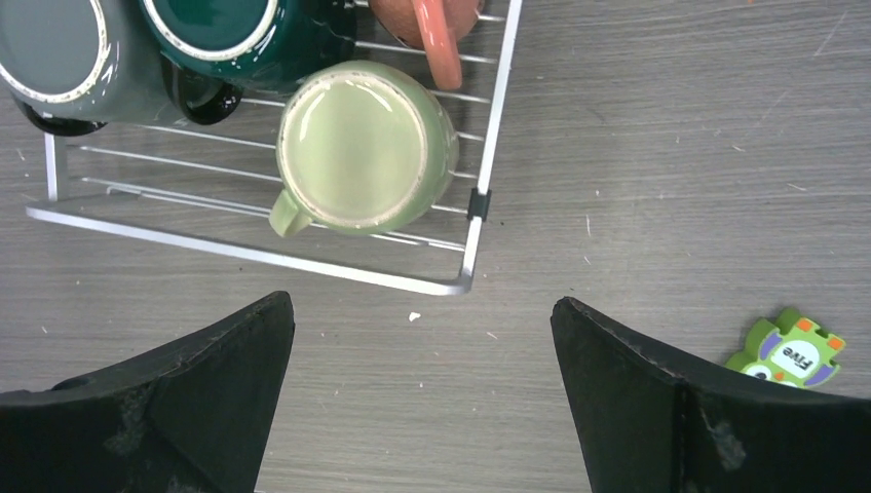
Comparing the rack seen at (59,207) with the pale green cup seen at (367,151), the object closer to the gripper's fingertips is the pale green cup.
Vertical direction in the photo, the dark teal cup seen at (258,43) to the pale green cup seen at (367,151): down.
Moving the dark teal cup seen at (258,43) over to the rack seen at (59,207) requires a horizontal shift in the frame to the left.
Against the dark teal cup seen at (258,43), in depth from the camera, the rack seen at (59,207) is farther.
